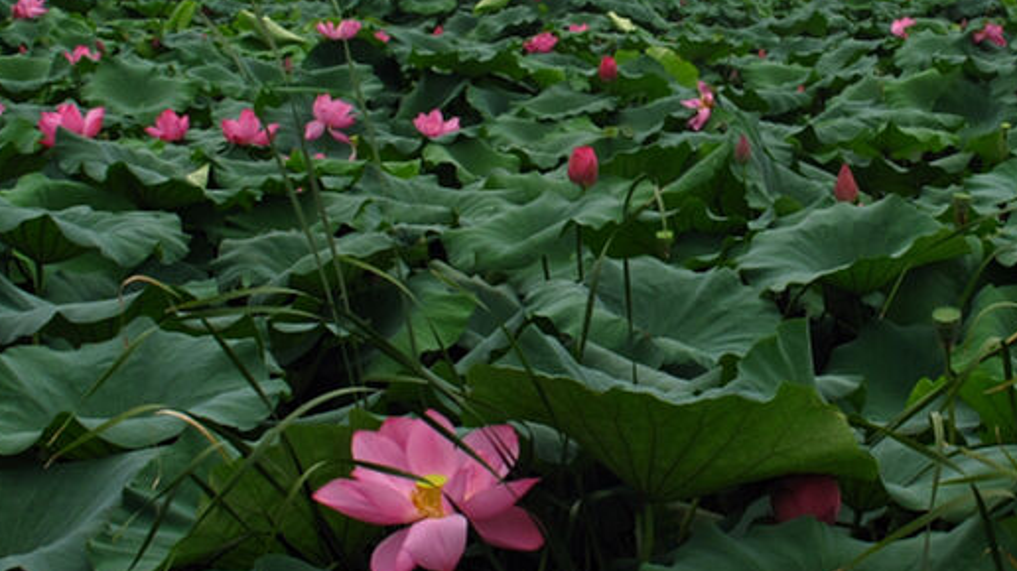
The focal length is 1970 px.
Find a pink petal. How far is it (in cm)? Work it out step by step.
Pixel: (369, 501)
Edges: (312, 493), (418, 512)
Apparent span = √((418 - 312)² + (512 - 493)²) = 108 px
Physical span ≈ 10.2 cm
Depth = focal length · physical span / apparent span = 1970 · 10.2 / 108 = 186.1 cm
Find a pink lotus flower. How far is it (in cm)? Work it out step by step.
Pixel: (432, 493)
Edges: (316, 491), (523, 495)
Apparent span = √((523 - 316)² + (495 - 491)²) = 207 px
Physical span ≈ 19.8 cm
Depth = focal length · physical span / apparent span = 1970 · 19.8 / 207 = 188.4 cm
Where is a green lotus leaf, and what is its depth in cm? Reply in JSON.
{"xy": [105, 392], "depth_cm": 236.4}
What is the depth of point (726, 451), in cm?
194.7
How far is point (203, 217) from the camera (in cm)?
327.5
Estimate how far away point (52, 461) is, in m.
2.118
